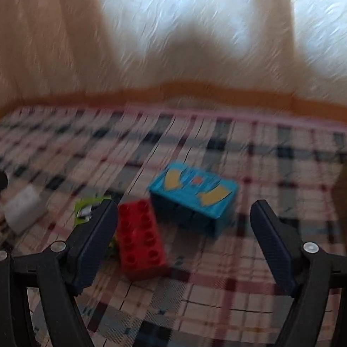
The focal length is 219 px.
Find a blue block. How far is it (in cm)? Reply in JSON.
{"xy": [194, 198], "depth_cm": 15.5}
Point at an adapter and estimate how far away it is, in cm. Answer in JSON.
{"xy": [22, 207], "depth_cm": 16.1}
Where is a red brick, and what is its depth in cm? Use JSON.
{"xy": [142, 241], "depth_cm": 13.9}
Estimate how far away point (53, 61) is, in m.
0.338
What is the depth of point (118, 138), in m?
0.284
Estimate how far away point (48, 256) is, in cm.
6.3
